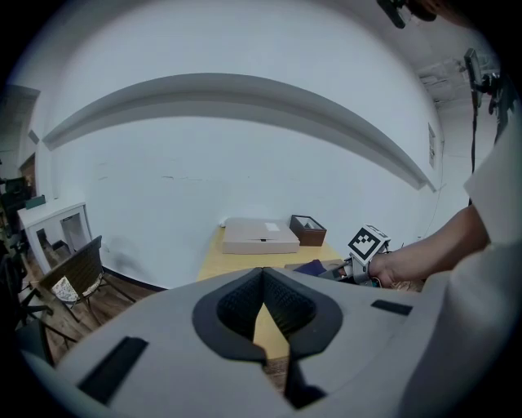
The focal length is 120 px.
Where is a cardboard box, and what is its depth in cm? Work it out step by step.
Pixel: (247, 235)
Opposite edges: (224, 235), (294, 235)
Apparent size = 294 - 224 = 70 px
Actual size ≈ 31.1 cm
Distance = focal length · actual size / apparent size = 120 · 31.1 / 70 = 53.3 cm
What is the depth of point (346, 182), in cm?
74.1
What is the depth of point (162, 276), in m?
0.747
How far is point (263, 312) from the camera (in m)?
0.257
